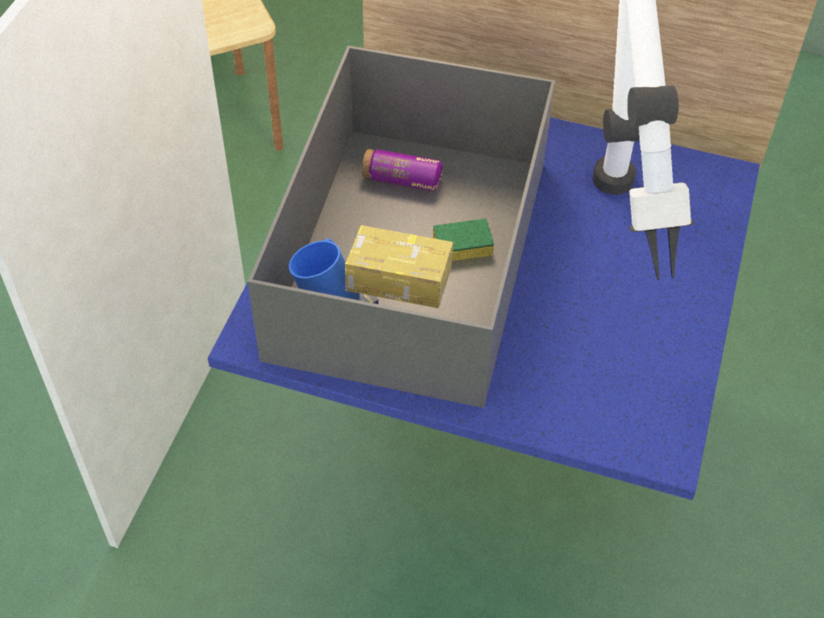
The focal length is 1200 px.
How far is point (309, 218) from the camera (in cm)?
222.4
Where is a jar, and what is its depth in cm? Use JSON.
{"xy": [402, 169], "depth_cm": 231.0}
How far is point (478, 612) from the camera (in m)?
2.787
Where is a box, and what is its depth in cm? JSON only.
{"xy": [398, 266], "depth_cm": 196.0}
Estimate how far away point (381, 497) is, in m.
2.970
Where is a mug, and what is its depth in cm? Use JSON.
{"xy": [317, 263], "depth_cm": 205.4}
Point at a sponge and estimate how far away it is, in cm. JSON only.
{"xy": [467, 238], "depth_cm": 222.8}
